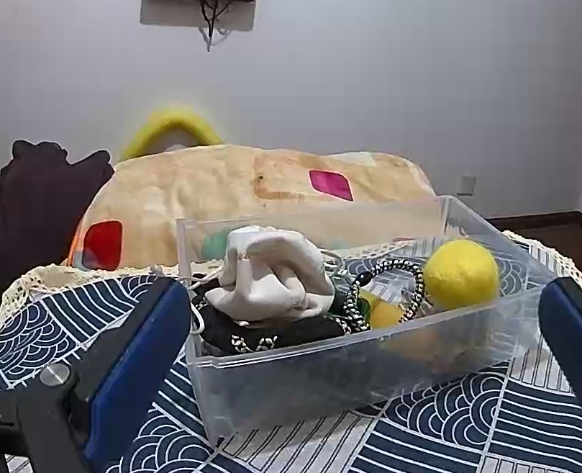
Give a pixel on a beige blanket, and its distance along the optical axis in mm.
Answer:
[258,191], 814 mm

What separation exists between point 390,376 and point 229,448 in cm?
11.3

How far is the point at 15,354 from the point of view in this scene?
0.301 m

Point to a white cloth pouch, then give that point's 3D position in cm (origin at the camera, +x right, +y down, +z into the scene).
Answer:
(280,281), at (-0.6, 2.6, 25.3)

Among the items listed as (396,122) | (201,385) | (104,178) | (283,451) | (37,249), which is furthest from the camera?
(396,122)

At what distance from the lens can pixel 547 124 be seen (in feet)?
6.168

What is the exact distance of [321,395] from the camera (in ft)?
0.855

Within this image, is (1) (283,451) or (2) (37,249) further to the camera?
(2) (37,249)

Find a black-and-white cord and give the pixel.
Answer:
(402, 291)

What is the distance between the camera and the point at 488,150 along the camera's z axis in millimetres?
1877

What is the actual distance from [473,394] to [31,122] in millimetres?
1704

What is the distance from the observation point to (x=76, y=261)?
660mm

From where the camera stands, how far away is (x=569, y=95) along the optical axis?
1.828m

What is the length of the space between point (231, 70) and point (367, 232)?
4.220 ft

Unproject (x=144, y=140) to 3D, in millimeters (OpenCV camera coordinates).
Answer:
(-550, -334, 1549)

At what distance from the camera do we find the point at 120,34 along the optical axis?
1379mm

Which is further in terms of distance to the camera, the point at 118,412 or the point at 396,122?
the point at 396,122

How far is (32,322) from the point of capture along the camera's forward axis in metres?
0.337

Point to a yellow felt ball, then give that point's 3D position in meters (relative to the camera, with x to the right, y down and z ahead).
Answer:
(461, 273), at (0.104, 0.026, 0.260)

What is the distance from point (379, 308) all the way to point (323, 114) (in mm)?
1454

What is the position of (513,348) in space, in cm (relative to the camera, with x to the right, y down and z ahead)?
(16.4, 9.2, 30.1)

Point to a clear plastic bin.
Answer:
(366,363)
